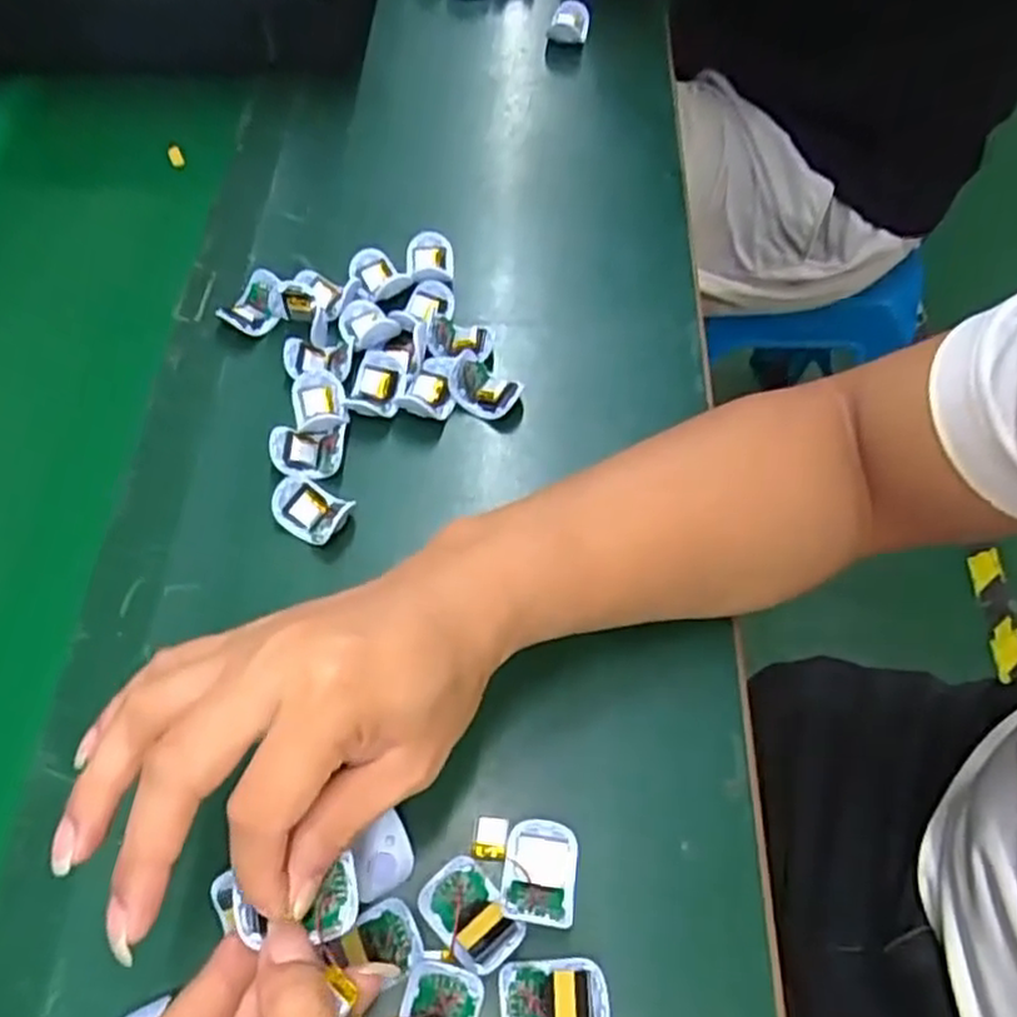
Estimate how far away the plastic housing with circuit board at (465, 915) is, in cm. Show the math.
Edges: (433, 874), (505, 963)
Actual span ≈ 4.7 cm
Span in pixels = sqrt((505 - 433)^2 + (963 - 874)^2) = 114 px
Focal length ≈ 790 px
Distance = focal length * actual span / span in pixels = 790 * 4.7 / 114 = 32.6 cm
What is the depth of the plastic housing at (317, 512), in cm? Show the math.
Edges: (273, 491), (344, 529)
Actual span ≈ 4.3 cm
Span in pixels = sqrt((344 - 273)^2 + (529 - 491)^2) = 81 px
Distance = focal length * actual span / span in pixels = 790 * 4.3 / 81 = 41.9 cm
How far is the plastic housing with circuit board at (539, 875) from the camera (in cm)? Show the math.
Edges: (538, 818), (538, 925)
Actual span ≈ 4.5 cm
Span in pixels = 925 - 818 = 107 px
Distance = focal length * actual span / span in pixels = 790 * 4.5 / 107 = 33.2 cm
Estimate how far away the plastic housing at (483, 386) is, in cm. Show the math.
Edges: (454, 371), (520, 408)
Actual span ≈ 4.5 cm
Span in pixels = sqrt((520 - 454)^2 + (408 - 371)^2) = 76 px
Distance = focal length * actual span / span in pixels = 790 * 4.5 / 76 = 46.8 cm
